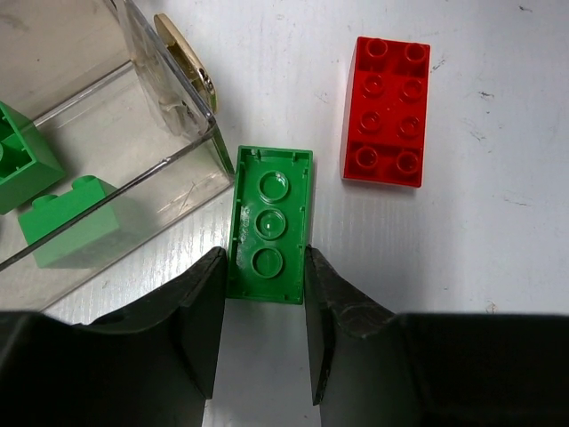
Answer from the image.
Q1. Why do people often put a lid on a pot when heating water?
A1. A lid traps heat and steam, so the water boils sooner.

Q2. Depth estimate for the red eight-stud plastic brick located at (386, 112), please. In centimetres, please. Answer in a sentence.
A2. The red eight-stud plastic brick located at (386, 112) lies at roughly 14.4 cm from the camera.

Q3. Is the surface at (44, 320) nearer to the point the photo was taken from than the dark green oblong plastic brick located at (268, 222)? True or false?
A3. true

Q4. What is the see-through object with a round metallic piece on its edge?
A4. It is a clear container, such as a box or bin.

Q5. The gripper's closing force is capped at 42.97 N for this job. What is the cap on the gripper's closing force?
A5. The closing force is capped at 42.97 N.

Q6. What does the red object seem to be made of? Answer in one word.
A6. Plastic

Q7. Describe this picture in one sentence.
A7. A gripper's dark fingers are at a green toy brick on a scuffed pale surface, with a red brick to the right and a clear container holding more green bricks to the left.

Q8. Depth of the surface at (13, 309) from the viewer? In centimetres, please. Answer in a sentence.
A8. The surface at (13, 309) appears at a camera distance of 12.7 cm.

